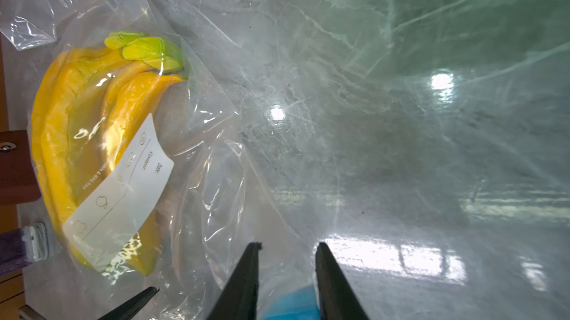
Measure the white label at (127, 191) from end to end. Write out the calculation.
Real span ≈ 10.3 cm
Edges: (80, 253), (161, 148)
Apparent span = √((161 − 80)² + (253 − 148)²) = 133 px
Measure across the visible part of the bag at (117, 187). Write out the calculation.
Real span ≈ 18.5 cm
Edges: (52, 223), (238, 123)
Apparent span = √((238 − 52)² + (223 − 123)²) = 211 px
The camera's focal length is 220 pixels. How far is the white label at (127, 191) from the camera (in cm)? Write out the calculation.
Distance = focal length × real span / apparent span = 220 × 10.3 / 133 = 17.0 cm
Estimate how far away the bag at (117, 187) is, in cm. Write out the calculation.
Distance = focal length × real span / apparent span = 220 × 18.5 / 211 = 19.3 cm
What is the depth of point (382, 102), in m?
0.13
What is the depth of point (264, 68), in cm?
16.9
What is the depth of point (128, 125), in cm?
18.5
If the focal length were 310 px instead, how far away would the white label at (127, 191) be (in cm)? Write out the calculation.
Distance = focal length × real span / apparent span = 310 × 10.3 / 133 = 24.0 cm
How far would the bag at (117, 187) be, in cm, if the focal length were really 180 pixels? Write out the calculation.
Distance = focal length × real span / apparent span = 180 × 18.5 / 211 = 15.8 cm
